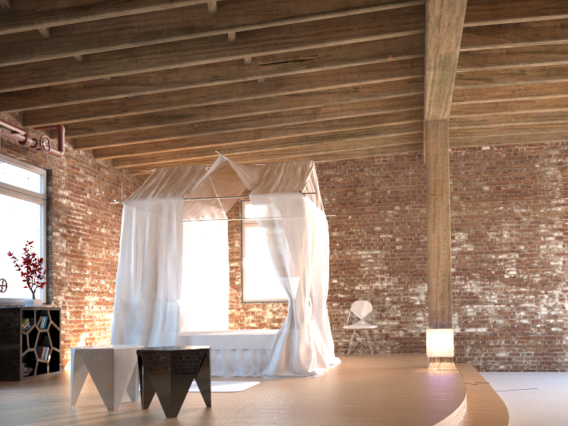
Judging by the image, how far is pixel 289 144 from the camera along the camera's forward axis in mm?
9962

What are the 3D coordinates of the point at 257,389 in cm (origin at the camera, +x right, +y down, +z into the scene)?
(-25, 170, 602)

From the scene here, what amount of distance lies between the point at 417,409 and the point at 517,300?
242 inches

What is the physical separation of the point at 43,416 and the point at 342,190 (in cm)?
710

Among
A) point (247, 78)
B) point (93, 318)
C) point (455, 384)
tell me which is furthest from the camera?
point (93, 318)

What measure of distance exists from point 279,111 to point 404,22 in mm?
2409

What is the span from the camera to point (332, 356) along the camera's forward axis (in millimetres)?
8384

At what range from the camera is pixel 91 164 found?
32.4ft

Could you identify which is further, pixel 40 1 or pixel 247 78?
pixel 247 78

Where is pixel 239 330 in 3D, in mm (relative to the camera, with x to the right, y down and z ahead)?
(-566, 1521, 8160)

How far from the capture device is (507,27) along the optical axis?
6.58m

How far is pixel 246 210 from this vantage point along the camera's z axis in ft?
37.2

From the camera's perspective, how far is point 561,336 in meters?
9.85

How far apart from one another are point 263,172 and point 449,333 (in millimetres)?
3065

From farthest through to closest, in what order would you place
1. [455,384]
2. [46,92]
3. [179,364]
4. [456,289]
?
[456,289]
[46,92]
[455,384]
[179,364]

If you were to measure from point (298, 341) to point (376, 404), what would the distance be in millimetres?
2300

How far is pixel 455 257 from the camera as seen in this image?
1038 centimetres

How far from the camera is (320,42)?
6.36 meters

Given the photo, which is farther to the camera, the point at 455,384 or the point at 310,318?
the point at 310,318

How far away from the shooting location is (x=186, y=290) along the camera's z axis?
9509mm

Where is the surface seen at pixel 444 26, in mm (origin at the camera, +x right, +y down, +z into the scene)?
(1344, -1555, 5512)

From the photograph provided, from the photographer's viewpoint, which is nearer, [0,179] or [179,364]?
[179,364]

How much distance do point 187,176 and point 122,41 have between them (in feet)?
8.31
